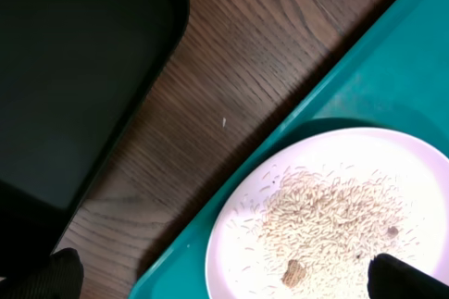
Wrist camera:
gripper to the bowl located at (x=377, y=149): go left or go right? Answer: Looks like right.
